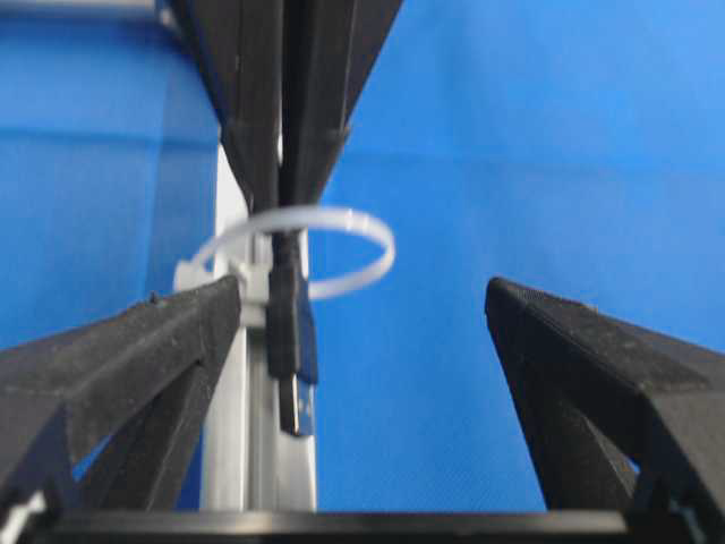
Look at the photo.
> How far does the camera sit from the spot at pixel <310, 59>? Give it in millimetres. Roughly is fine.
152 millimeters
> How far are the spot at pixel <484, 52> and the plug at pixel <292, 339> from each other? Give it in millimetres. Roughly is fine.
222 millimeters
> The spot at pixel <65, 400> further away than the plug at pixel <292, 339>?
Nope
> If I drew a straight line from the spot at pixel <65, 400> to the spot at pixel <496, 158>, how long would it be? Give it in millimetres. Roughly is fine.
237 millimeters
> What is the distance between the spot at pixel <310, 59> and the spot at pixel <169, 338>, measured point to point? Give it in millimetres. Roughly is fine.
70 millimeters
